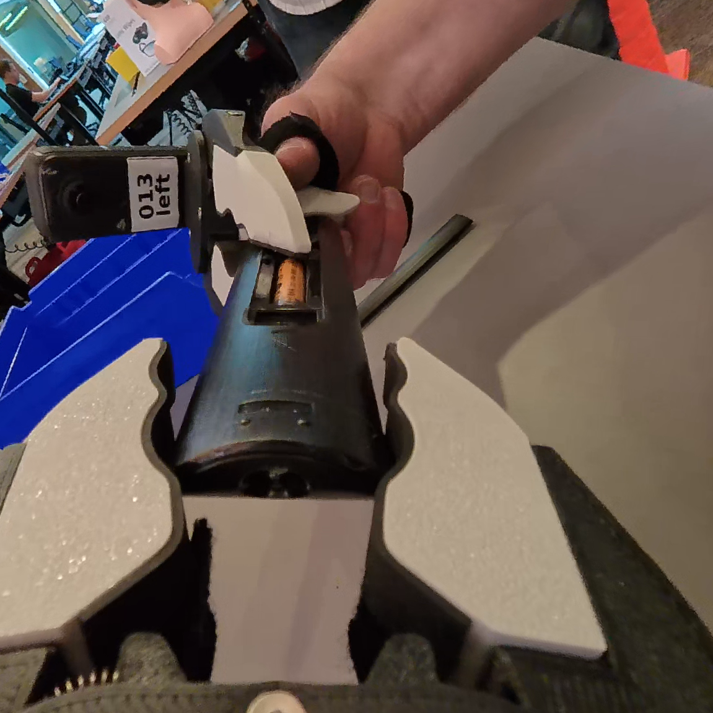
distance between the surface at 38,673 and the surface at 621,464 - 24.3 cm
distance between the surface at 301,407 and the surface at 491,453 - 3.4 cm
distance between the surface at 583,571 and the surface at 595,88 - 43.1 cm
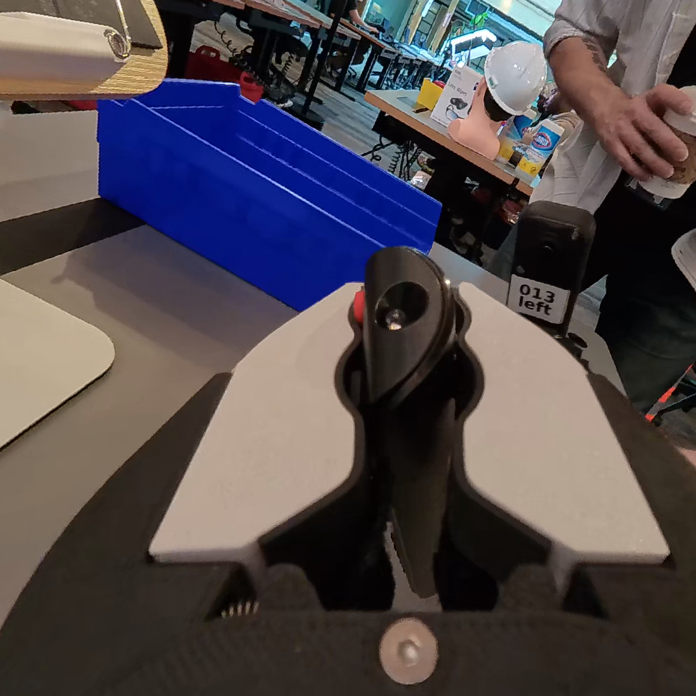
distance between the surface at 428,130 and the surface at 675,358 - 120.9 cm
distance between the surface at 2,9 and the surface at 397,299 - 20.0 cm
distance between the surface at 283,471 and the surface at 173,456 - 1.8 cm
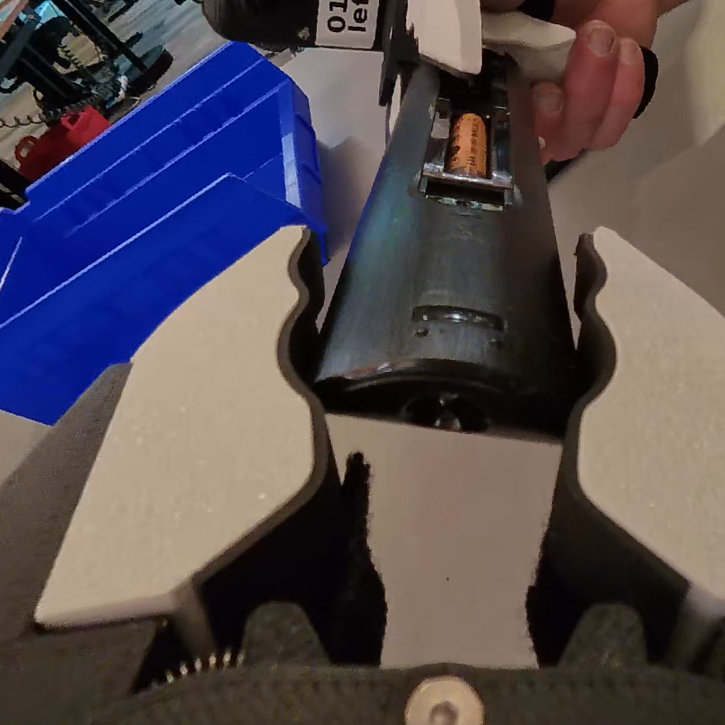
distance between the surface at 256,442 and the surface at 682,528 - 5.0 cm
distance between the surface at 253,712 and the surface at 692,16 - 45.1 cm
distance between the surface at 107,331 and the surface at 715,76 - 42.6 cm
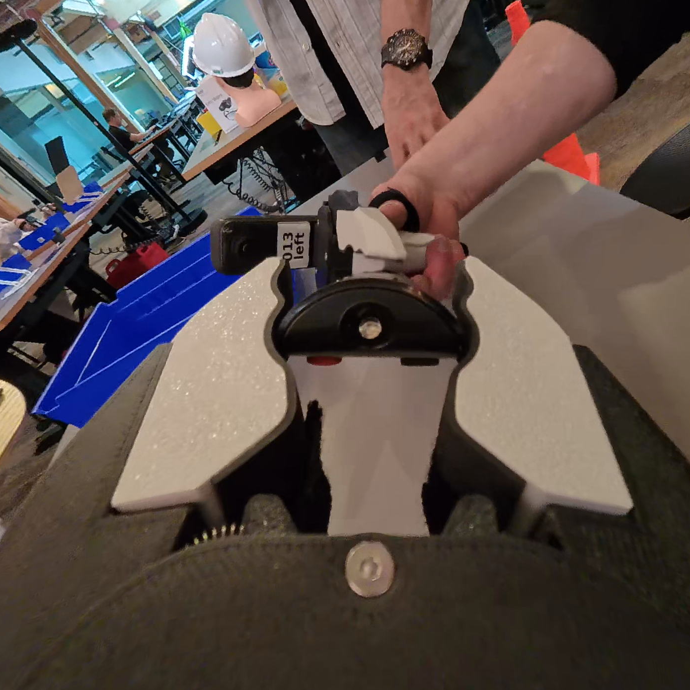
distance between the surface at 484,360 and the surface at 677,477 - 3.6 cm
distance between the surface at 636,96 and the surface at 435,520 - 223.4 cm
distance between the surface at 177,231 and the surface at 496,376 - 435.6 cm
